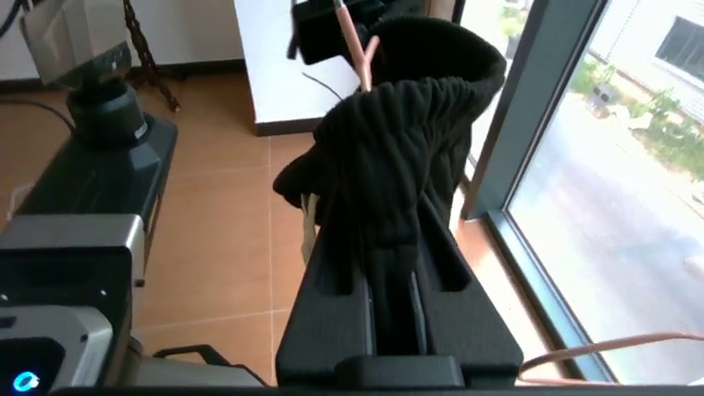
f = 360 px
| distance between the surface at (175,279) and the surface at (188,219) | 0.30 m |
| distance between the surface at (253,272) and the surface at (470,213) | 0.96 m |
| distance between the surface at (41,290) and the surface at (86,158) | 0.20 m |
| range to the surface at (41,290) | 0.38 m |
| sensor-to-surface at (26,374) distance | 0.32 m |
